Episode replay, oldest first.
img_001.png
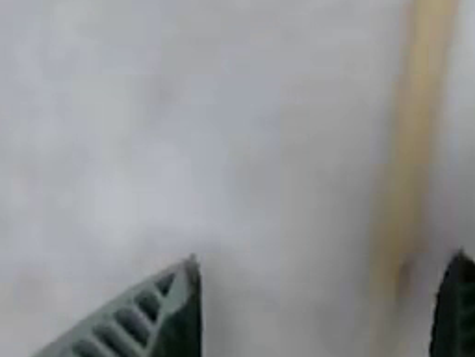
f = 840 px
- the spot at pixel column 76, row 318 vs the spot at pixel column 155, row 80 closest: spot at pixel column 155, row 80
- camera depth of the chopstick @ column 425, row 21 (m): 0.111
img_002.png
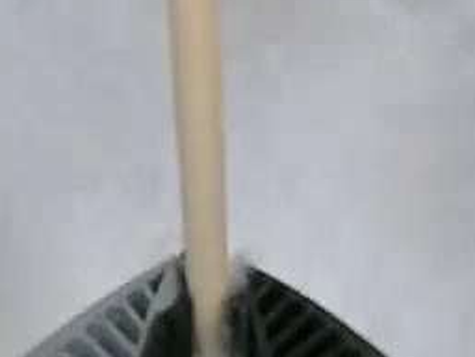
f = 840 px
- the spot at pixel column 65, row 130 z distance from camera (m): 0.245
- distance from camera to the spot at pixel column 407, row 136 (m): 0.235
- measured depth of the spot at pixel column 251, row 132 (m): 0.239
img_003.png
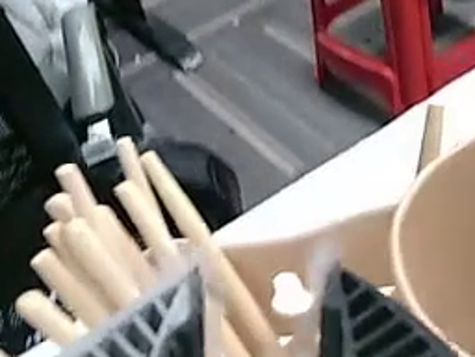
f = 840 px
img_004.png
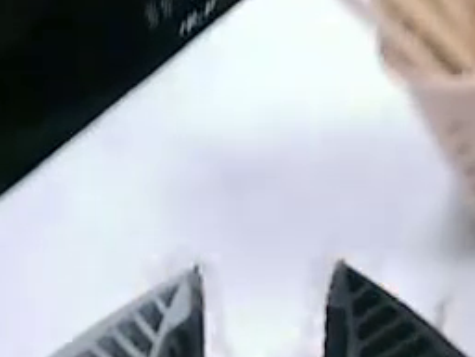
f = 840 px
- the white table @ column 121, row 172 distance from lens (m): 0.416
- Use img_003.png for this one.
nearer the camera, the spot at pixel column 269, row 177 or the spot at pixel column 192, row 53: spot at pixel column 269, row 177
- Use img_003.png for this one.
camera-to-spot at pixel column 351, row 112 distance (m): 1.550
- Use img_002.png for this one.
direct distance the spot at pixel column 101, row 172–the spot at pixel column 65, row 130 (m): 0.016
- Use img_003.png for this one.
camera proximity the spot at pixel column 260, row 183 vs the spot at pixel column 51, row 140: spot at pixel column 51, row 140
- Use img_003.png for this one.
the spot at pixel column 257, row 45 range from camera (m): 1.732
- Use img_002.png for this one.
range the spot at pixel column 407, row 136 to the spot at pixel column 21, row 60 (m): 0.112
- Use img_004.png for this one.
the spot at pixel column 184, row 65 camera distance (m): 0.431
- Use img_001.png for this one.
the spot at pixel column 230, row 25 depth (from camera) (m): 0.109
